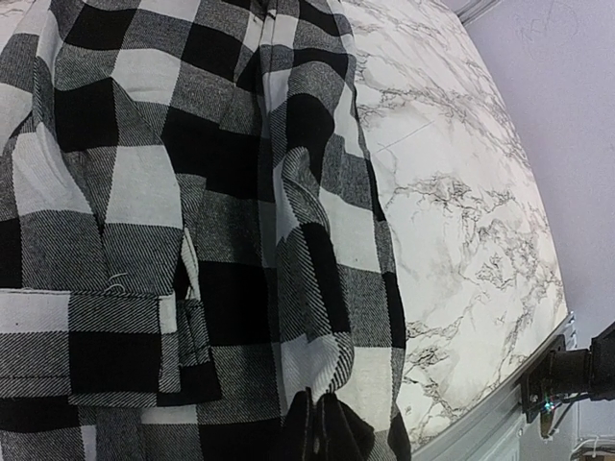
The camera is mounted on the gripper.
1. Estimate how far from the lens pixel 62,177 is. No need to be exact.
4 inches
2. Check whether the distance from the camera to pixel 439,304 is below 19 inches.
Yes
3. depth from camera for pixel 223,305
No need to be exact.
6 inches
